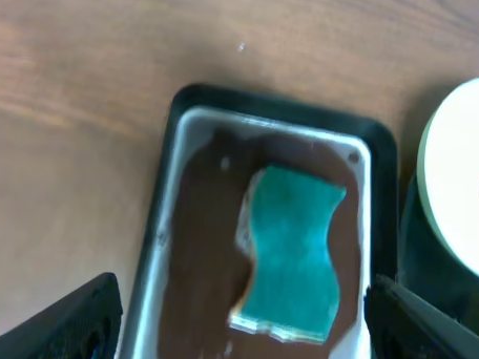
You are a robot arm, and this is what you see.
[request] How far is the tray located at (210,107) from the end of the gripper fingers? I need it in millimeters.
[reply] The fingertips are 212 millimeters from the tray located at (210,107).
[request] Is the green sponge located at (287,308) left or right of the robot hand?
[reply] right
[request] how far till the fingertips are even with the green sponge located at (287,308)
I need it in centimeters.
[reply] Looks like 10.4 centimeters.
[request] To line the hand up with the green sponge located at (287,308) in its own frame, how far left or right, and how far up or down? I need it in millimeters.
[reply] The sideways and vertical offset from the gripper's axis to the green sponge located at (287,308) is 31 millimeters right and 121 millimeters down.
